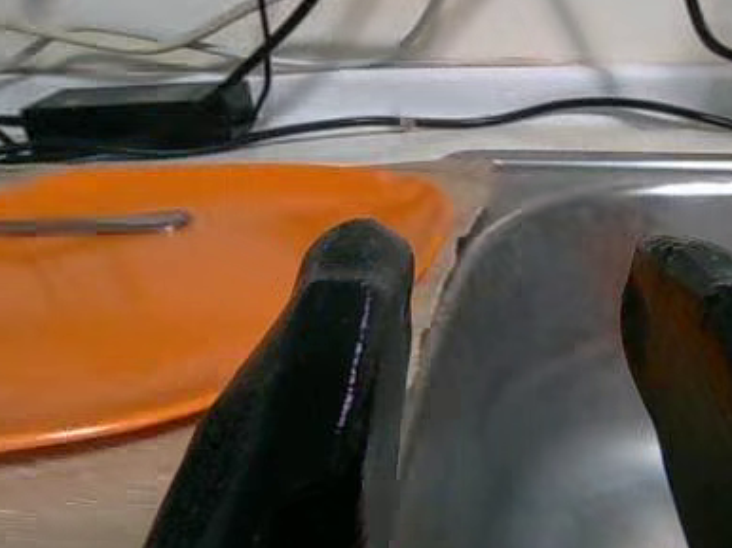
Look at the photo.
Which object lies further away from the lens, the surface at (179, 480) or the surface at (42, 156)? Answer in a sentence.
The surface at (42, 156), it's more distant.
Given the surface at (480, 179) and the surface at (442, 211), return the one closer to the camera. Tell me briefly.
Going with the surface at (442, 211).
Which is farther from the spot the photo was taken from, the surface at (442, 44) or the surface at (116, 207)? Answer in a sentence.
The surface at (442, 44) lies farther out.
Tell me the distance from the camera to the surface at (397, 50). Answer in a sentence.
I'd estimate 48.8 cm.
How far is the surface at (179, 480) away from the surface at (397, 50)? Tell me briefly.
Straight line: 45.5 cm.
